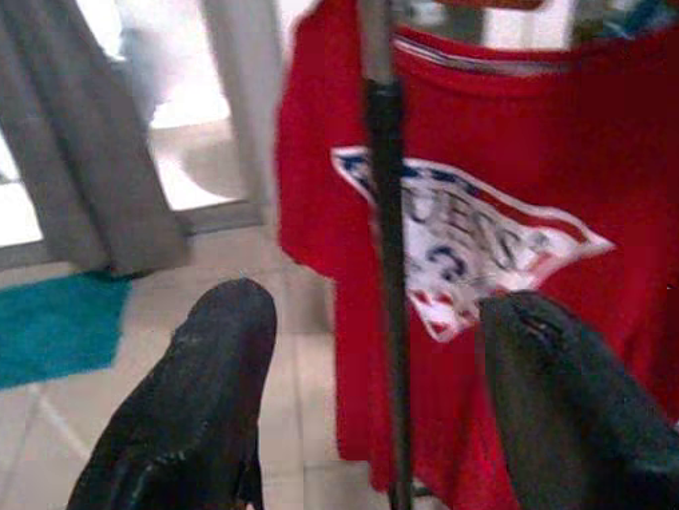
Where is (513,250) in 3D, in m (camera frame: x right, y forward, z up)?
(0.135, 0.424, 0.003)

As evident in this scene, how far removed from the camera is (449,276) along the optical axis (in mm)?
497

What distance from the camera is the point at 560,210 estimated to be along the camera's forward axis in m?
0.382

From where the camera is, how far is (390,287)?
1.566ft

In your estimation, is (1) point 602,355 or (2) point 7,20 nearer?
(1) point 602,355

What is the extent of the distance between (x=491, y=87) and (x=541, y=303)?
1.006ft

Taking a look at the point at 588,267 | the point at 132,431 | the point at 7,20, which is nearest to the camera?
the point at 132,431

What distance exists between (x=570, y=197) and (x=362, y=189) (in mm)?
175

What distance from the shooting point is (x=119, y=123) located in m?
1.024

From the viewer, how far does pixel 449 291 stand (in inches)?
20.05

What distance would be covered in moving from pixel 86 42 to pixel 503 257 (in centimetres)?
84.8

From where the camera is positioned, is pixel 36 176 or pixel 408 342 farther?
pixel 36 176

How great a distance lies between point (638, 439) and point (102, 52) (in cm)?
107.5

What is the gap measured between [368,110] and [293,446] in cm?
73.3

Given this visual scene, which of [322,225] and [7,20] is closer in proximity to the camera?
[322,225]

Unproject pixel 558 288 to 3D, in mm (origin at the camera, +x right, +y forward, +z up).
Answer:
(169, 422, -26)

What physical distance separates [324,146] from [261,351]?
0.409 meters

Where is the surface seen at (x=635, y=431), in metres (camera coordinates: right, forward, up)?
(0.034, 0.062, -0.020)

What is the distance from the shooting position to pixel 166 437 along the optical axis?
6.1 centimetres

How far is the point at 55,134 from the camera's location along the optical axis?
101.0 centimetres

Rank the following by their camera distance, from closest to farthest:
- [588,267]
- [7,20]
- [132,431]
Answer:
[132,431]
[588,267]
[7,20]

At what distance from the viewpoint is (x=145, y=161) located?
1083 mm

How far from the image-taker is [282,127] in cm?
49.6
